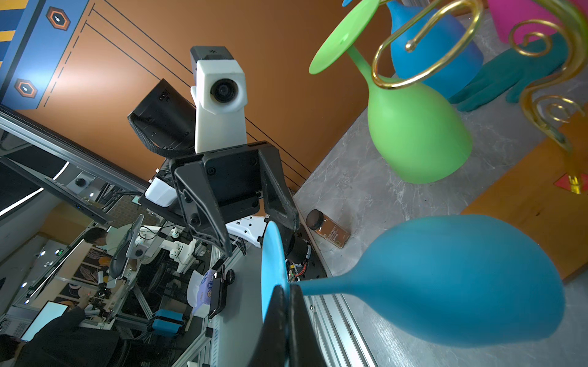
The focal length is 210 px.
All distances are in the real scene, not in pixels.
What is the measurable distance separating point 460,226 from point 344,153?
1.847 ft

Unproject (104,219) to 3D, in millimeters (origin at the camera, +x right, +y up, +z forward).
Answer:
(-487, -105, 550)

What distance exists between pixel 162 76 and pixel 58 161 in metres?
0.393

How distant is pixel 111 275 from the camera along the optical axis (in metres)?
0.598

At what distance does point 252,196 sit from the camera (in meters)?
0.219

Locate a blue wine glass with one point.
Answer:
[461, 279]

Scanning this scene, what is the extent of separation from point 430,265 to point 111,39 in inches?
31.43

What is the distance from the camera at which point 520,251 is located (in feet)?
0.410

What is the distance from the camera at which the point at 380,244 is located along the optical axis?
0.455ft

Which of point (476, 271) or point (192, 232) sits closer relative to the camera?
point (476, 271)

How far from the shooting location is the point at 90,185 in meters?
0.640

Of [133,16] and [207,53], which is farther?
[133,16]

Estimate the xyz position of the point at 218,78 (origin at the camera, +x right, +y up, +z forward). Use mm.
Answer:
(-51, 69, 153)

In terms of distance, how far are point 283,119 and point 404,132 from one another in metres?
0.568

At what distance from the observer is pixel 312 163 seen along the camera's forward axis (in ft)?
2.710

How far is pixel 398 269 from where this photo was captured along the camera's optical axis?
0.400 ft

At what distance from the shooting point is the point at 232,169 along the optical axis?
0.196 meters

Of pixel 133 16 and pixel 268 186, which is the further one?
pixel 133 16
